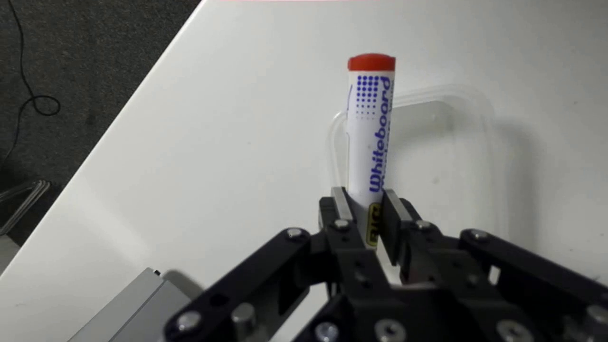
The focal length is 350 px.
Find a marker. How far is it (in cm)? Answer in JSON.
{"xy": [370, 65], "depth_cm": 14.3}
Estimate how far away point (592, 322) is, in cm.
9.1
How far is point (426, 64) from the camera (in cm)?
26.8
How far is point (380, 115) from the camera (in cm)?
14.8
